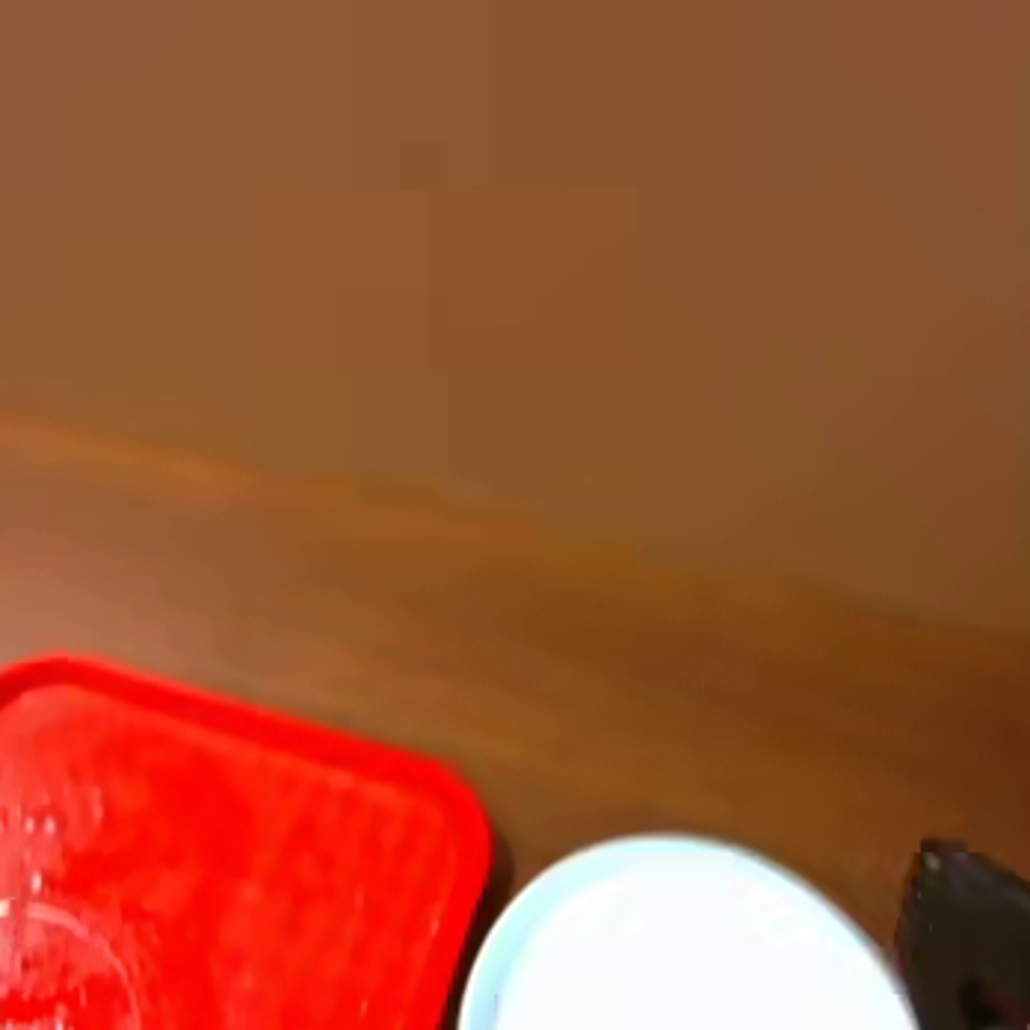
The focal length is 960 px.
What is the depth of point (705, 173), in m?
0.46
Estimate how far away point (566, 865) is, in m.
0.43
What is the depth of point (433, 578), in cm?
61.2
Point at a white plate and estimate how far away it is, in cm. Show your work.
Location: (667, 957)
Edge pixels: (483, 950), (874, 950)
Size in the image = 874 - 483 = 391 px
True size ~ 16.7 cm
Distance from the camera = focal length * true size / size in the image = 960 * 16.7 / 391 = 41.0 cm
